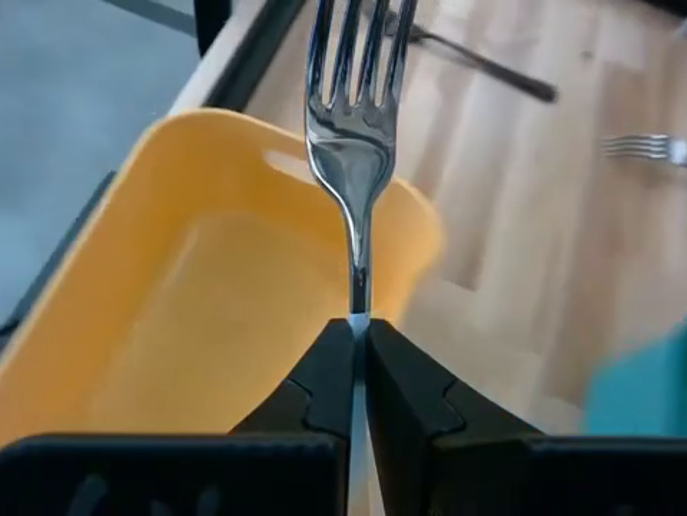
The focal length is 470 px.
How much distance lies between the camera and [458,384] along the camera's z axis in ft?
0.24

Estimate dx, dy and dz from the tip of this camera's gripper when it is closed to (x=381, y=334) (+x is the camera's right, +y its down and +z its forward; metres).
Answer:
(0.003, -0.004, -0.014)

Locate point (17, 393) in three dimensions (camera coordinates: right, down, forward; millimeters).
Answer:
(-128, 53, 174)

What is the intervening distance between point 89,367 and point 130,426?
36 mm

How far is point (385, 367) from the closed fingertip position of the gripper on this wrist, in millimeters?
30

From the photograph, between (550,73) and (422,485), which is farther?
(550,73)

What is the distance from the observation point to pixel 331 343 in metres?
0.09

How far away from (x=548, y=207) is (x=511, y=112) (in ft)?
0.26

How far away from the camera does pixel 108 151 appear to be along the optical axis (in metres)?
1.23

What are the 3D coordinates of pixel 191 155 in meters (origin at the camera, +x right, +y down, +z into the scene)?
(-0.077, -0.052, 0.231)

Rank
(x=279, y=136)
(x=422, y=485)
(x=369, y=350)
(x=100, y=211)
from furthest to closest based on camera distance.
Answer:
(x=279, y=136) → (x=100, y=211) → (x=369, y=350) → (x=422, y=485)

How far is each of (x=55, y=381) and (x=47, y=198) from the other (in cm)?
116.2

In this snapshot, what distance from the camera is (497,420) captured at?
0.06 meters

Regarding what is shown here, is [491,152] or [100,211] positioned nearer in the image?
[100,211]

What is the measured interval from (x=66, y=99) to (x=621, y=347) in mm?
1446

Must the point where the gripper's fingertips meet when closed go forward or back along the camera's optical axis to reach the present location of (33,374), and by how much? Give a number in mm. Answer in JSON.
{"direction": "forward", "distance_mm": 70}

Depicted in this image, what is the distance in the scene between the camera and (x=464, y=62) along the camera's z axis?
1.197 ft

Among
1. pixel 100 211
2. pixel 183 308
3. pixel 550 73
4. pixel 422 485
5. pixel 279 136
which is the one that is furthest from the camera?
pixel 550 73

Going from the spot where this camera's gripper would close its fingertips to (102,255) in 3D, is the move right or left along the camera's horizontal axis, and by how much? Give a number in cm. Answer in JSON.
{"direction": "left", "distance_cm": 11.2}

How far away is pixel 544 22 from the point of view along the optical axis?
1.305 feet

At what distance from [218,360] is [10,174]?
1.24m

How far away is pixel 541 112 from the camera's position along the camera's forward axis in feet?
1.18

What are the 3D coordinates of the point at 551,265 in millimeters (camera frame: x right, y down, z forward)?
(136, 5, 311)

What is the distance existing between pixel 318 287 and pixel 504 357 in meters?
0.12

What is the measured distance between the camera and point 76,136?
4.022ft

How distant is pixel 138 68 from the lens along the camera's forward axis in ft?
4.40

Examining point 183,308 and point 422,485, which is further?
point 183,308
